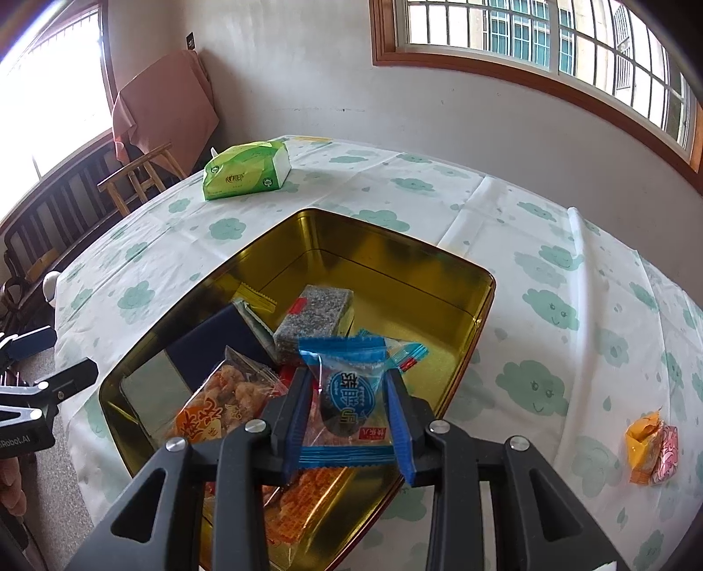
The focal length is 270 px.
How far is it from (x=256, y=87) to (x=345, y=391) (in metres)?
1.976

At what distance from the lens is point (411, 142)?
103.1 centimetres

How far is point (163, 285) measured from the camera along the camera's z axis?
0.839 ft

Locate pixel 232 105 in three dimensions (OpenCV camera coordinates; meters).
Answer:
(-0.861, -1.503, 1.505)

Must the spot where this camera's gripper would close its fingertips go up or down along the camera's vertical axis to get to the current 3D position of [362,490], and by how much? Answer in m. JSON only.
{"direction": "down", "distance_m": 0.070}

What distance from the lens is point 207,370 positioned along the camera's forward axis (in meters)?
0.154

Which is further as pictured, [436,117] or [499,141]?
[436,117]

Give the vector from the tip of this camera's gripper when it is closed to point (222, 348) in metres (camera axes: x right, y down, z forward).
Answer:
(-0.081, -0.007, 0.032)

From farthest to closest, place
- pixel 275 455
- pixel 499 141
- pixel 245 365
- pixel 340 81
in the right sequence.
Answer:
pixel 340 81
pixel 499 141
pixel 245 365
pixel 275 455

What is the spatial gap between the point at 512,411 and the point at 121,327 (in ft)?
1.205

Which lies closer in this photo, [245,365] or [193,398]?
[193,398]

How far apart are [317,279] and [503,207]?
0.948 feet

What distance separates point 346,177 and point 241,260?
268mm

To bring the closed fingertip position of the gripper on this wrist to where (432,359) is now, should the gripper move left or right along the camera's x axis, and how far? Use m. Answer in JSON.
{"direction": "right", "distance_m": 0.060}

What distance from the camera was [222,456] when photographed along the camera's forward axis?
0.199ft

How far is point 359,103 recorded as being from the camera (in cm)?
103.6

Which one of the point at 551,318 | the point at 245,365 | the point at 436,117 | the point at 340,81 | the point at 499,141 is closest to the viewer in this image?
the point at 245,365

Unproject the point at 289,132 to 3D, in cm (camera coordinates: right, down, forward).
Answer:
(-35.1, -105.7, 139.9)

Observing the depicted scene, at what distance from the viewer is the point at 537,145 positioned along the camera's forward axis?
0.689m

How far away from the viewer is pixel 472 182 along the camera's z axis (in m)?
0.379

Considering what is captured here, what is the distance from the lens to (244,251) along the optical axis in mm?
198

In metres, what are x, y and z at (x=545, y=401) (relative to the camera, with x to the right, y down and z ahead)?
(0.145, 0.071, 0.149)

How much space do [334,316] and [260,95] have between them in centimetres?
187.9

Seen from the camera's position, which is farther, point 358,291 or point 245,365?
point 358,291

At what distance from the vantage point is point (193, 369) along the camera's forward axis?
0.152 metres

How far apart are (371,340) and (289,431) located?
6.6 centimetres

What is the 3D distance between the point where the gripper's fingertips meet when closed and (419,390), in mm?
65
